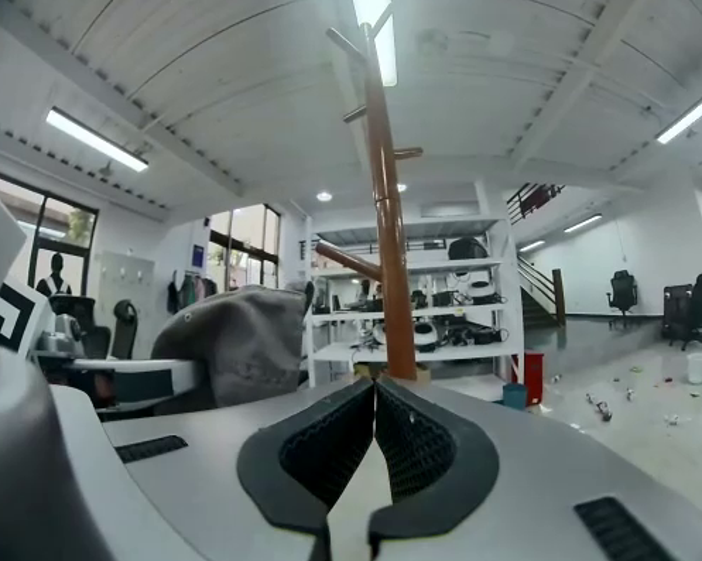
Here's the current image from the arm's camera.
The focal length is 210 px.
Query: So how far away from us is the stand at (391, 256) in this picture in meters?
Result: I'd estimate 0.23 m.
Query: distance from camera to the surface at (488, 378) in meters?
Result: Around 1.97 m.
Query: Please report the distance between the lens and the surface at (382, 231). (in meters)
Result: Its depth is about 0.24 m.
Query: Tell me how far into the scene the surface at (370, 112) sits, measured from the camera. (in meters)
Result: Close to 0.27 m.
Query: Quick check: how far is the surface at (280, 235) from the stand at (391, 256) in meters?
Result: The distance is about 8.19 m.
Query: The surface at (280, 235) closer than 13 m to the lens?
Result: Yep
